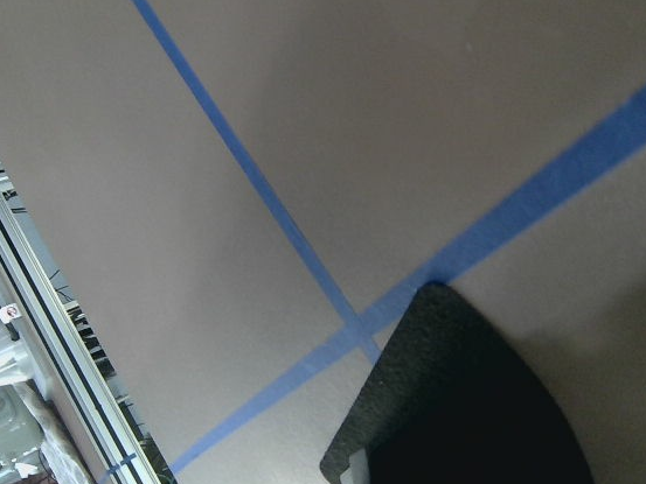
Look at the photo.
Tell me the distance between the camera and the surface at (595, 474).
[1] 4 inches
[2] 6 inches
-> [2]
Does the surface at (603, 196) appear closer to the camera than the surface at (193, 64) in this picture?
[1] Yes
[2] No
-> [1]
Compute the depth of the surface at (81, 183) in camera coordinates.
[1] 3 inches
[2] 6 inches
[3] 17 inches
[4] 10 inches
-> [3]
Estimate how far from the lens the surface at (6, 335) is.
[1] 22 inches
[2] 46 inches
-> [2]
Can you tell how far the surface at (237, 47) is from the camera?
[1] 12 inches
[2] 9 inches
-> [2]
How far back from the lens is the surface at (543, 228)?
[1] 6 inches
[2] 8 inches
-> [1]
